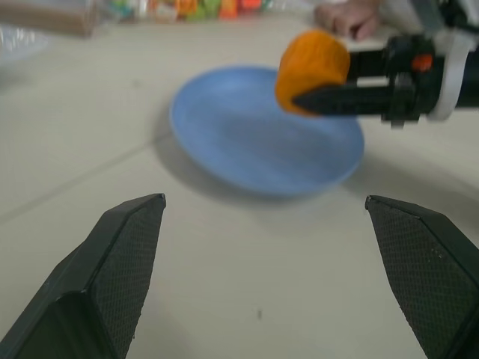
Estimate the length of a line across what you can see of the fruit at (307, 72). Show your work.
Real span: about 6.4 cm
Endpoints: (279, 104), (337, 40)
Span in pixels = sqrt((337 - 279)^2 + (104 - 40)^2) = 86 px
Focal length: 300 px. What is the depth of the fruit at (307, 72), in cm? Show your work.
Distance = focal length * real span / span in pixels = 300 * 6.4 / 86 = 22.3 cm
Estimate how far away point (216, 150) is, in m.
0.28
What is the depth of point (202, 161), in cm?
24.8
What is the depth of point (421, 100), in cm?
19.5
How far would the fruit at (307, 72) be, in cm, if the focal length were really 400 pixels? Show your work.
Distance = focal length * real span / span in pixels = 400 * 6.4 / 86 = 29.8 cm
